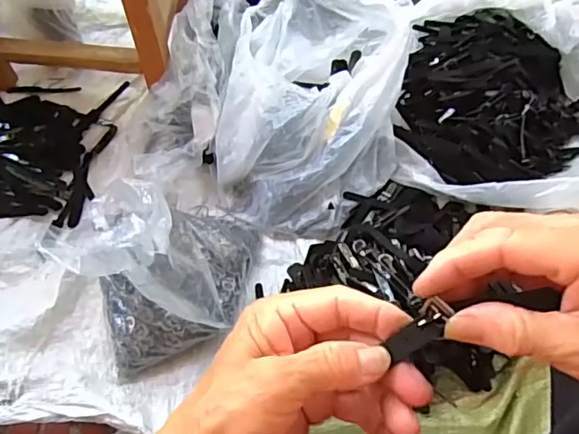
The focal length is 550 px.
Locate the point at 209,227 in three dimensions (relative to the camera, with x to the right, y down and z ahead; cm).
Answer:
(-10.7, 1.3, 71.7)

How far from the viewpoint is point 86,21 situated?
2.985 ft

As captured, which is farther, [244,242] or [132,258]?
[244,242]

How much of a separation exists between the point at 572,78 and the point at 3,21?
0.868 meters

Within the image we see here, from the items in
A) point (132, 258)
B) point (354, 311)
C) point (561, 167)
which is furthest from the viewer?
point (561, 167)

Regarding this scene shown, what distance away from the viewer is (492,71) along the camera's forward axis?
0.782 meters

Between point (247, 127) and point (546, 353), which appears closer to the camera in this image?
point (546, 353)

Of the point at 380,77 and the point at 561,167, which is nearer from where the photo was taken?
the point at 380,77

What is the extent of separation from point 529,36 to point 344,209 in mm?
391

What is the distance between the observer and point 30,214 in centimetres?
76.5

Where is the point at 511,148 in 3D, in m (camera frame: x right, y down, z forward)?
(0.298, -0.093, 0.757)

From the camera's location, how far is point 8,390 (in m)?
0.638

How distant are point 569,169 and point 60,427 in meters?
0.764

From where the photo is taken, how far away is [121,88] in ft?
2.828

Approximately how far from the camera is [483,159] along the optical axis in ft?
2.526

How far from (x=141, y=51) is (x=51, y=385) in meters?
0.458

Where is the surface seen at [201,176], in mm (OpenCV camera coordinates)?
(-129, -59, 781)

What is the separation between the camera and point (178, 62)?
77.9 centimetres

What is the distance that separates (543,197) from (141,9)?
56.5cm

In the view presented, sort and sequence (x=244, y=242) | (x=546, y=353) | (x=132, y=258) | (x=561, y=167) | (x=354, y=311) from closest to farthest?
(x=546, y=353)
(x=354, y=311)
(x=132, y=258)
(x=244, y=242)
(x=561, y=167)

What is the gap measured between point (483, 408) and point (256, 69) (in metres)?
0.518

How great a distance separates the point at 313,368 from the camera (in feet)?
0.764

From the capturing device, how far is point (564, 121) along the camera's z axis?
85.8 cm
